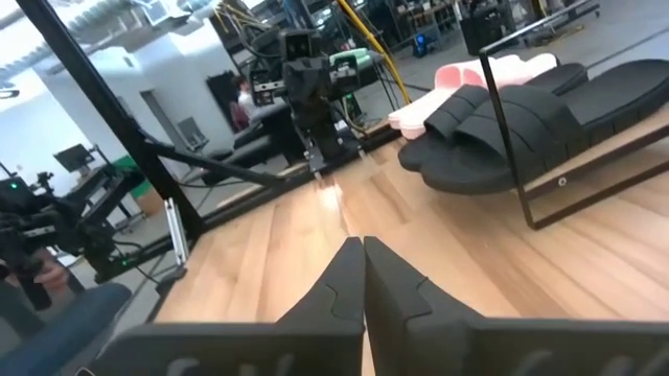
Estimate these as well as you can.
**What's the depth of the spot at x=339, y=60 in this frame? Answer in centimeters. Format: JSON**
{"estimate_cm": 57}

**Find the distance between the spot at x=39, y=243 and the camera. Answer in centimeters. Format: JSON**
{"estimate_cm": 74}

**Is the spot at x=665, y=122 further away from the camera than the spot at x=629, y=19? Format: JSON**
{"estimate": false}

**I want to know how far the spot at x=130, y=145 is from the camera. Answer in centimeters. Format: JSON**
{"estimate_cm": 70}

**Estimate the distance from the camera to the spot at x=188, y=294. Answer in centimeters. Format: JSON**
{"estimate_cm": 55}

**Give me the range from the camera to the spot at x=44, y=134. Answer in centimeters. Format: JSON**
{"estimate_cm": 467}

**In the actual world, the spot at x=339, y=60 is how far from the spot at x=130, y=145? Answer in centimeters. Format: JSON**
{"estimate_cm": 47}

